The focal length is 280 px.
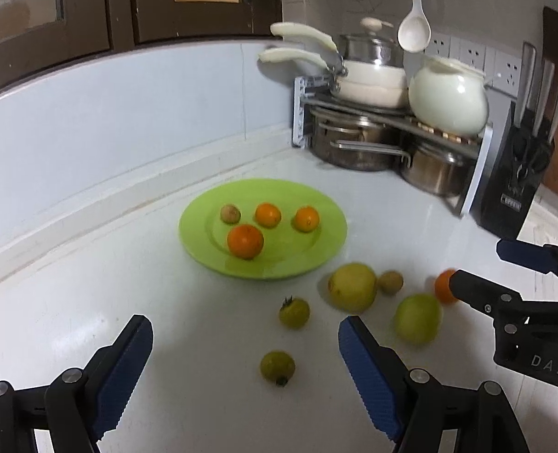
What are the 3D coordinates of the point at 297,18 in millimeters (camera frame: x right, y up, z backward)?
(59, 489, -529)

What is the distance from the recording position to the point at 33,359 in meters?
0.187

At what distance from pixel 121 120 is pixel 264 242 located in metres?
0.284

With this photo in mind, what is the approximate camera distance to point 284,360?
209 mm

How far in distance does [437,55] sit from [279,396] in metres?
0.708

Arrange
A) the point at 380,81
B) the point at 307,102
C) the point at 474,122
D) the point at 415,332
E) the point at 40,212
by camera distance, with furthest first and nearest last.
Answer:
the point at 307,102 > the point at 380,81 > the point at 474,122 > the point at 40,212 > the point at 415,332

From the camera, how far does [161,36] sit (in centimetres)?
38.5

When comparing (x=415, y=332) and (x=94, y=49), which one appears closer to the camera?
(x=415, y=332)

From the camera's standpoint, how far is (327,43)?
1.490 ft

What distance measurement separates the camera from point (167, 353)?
0.746 feet

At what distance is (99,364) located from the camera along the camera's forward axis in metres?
0.066

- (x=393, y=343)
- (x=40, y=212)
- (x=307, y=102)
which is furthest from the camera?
(x=307, y=102)

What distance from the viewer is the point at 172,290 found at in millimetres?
291

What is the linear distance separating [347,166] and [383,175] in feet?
0.269

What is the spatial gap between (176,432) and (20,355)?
20.6 centimetres

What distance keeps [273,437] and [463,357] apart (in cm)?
20.8

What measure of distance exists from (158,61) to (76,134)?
16.9cm

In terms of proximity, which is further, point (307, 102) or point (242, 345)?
point (307, 102)

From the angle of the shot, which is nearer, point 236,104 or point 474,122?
point 474,122

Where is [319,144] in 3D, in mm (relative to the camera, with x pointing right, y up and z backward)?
(88, 173, -577)

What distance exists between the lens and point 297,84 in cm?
54.5

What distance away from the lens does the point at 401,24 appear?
422 millimetres

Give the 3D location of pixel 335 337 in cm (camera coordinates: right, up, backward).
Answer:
(5.6, -10.6, -25.3)
